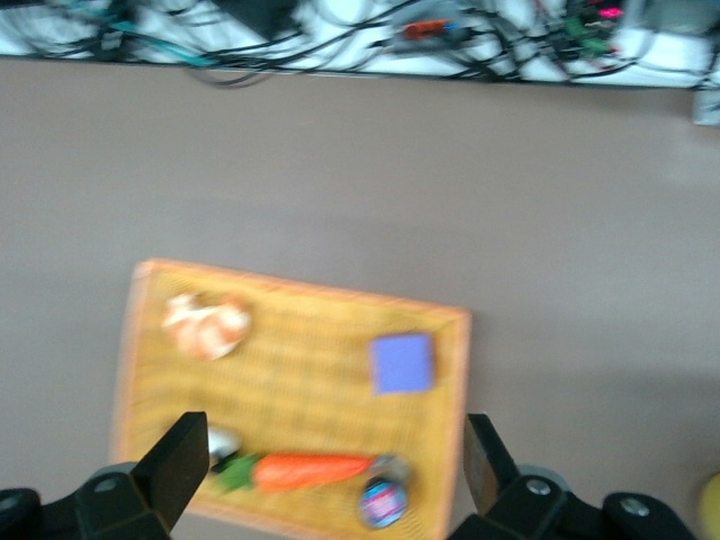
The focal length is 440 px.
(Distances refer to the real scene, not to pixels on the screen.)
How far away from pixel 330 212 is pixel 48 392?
465 mm

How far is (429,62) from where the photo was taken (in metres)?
0.550

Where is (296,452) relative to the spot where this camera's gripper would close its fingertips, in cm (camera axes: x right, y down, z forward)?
(-7.5, 16.4, 38.7)

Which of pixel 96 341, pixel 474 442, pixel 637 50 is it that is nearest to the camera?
pixel 474 442

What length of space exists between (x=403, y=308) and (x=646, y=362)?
299mm

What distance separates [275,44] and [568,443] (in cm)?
62.6

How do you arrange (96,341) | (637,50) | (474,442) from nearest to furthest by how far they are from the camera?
1. (474,442)
2. (637,50)
3. (96,341)

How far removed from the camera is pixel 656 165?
0.518m

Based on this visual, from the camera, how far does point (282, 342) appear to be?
0.561 m

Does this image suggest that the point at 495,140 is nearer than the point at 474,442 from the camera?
No

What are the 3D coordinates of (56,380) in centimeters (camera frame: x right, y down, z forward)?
(-42.6, 14.7, 60.0)

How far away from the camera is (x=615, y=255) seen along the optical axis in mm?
520

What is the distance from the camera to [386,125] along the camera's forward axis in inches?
22.03

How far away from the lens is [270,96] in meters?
0.580

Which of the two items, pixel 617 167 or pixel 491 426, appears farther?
pixel 617 167

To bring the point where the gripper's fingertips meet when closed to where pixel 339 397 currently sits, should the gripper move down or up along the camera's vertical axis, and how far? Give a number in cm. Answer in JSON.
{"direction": "down", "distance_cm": 9.3}

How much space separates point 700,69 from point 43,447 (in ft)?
3.168

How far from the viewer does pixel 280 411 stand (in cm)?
55.8

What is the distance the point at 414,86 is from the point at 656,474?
0.553 meters

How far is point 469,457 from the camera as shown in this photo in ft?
0.464

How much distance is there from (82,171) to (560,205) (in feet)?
2.112

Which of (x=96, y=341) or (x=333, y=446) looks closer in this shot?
(x=333, y=446)

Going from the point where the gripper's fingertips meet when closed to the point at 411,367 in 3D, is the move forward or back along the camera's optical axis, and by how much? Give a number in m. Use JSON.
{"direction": "forward", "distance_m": 0.313}

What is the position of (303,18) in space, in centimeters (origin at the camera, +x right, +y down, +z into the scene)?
(-7.8, -33.2, 56.1)

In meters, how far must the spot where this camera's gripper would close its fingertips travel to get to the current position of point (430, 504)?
0.388

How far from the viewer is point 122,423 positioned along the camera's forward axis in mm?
529

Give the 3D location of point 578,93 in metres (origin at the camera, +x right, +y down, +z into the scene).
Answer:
(0.265, -0.223, 0.532)
